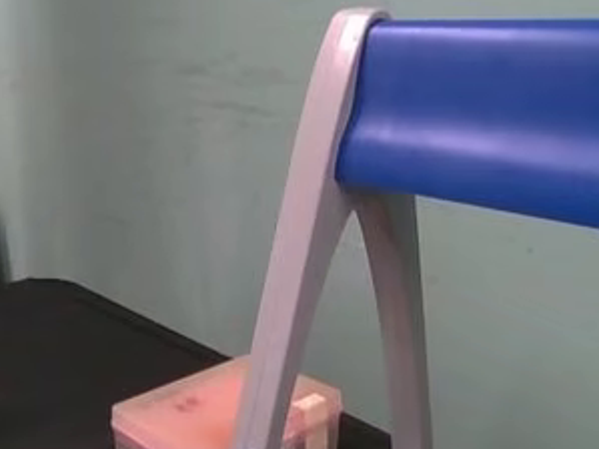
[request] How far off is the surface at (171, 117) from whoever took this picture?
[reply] 112.3 cm
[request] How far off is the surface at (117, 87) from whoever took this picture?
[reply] 121.4 cm
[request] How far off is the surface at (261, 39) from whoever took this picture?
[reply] 95.8 cm
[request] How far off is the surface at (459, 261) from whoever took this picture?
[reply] 80.3 cm
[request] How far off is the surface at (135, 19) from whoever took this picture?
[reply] 114.5 cm
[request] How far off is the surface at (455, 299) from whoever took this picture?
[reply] 81.4 cm
